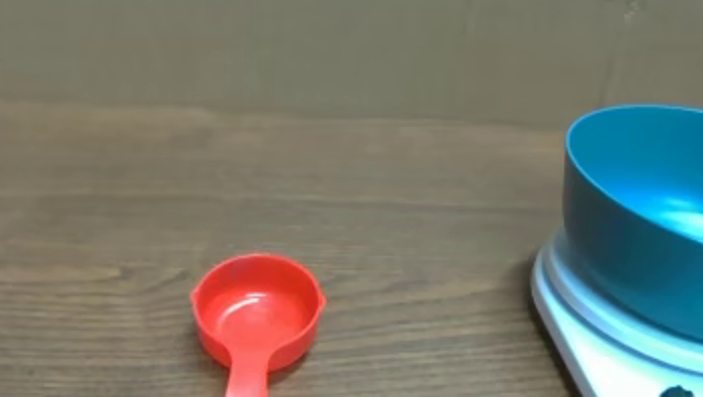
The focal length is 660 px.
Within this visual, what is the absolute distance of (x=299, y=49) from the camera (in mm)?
587

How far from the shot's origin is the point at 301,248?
0.423 meters

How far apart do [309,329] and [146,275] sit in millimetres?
123

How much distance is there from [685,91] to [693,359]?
40.5 centimetres

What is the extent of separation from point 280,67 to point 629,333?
0.385 metres

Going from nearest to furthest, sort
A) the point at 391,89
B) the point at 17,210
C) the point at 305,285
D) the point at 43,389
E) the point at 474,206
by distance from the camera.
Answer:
the point at 43,389
the point at 305,285
the point at 17,210
the point at 474,206
the point at 391,89

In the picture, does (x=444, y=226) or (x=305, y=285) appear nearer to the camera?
(x=305, y=285)

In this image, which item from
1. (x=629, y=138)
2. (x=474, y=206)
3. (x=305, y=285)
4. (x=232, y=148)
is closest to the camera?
(x=305, y=285)

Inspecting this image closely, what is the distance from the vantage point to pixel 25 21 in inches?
21.90

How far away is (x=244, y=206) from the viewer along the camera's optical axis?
46.2cm

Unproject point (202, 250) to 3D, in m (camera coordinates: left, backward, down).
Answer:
(0.094, -0.411, 0.033)

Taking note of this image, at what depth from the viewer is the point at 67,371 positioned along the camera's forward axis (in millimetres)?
315

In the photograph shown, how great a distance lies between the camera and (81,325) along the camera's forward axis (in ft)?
1.127

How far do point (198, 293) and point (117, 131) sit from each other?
27.3cm

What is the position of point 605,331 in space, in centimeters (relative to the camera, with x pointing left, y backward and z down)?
(-12.7, -33.1, 6.7)

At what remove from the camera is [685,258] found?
283 mm

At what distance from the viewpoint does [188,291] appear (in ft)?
1.235

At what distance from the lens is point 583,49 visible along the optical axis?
23.89 inches

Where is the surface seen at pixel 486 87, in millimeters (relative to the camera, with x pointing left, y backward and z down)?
(-126, -618, -104)

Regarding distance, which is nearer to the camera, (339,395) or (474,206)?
(339,395)

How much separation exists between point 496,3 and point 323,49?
15.8 centimetres

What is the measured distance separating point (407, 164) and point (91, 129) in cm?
26.7

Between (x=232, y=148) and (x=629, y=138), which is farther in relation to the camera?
(x=232, y=148)
